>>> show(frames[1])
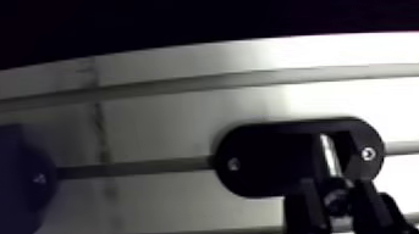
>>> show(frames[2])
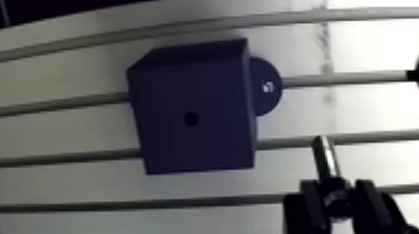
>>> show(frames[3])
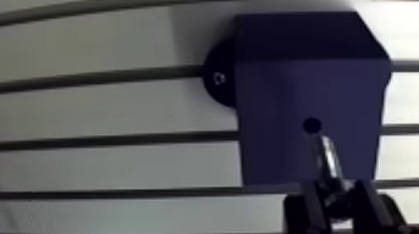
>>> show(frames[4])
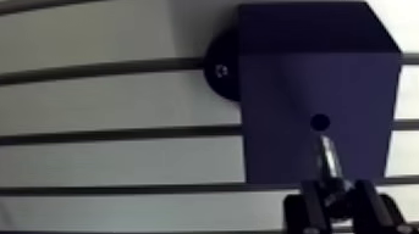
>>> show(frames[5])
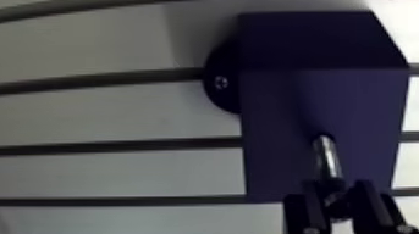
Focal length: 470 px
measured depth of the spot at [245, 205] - 32.9 cm
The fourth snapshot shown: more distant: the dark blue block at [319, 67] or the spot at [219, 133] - the spot at [219, 133]
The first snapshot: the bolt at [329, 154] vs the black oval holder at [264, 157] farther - the black oval holder
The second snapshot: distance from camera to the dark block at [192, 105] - 29.8 cm
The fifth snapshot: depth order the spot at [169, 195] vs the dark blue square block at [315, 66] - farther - the spot at [169, 195]
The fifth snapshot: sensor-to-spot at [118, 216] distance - 34.4 cm
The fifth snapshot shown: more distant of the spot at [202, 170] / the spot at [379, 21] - the spot at [202, 170]
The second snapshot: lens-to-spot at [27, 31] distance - 37.1 cm
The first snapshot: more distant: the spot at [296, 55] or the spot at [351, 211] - the spot at [296, 55]
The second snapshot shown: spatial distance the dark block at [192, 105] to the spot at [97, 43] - 12.2 cm
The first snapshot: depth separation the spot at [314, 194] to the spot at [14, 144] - 12.5 cm
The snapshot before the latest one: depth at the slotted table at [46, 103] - 30.7 cm
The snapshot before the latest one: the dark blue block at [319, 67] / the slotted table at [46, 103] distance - 19.1 cm
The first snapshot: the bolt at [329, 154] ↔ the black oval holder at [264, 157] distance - 8.9 cm
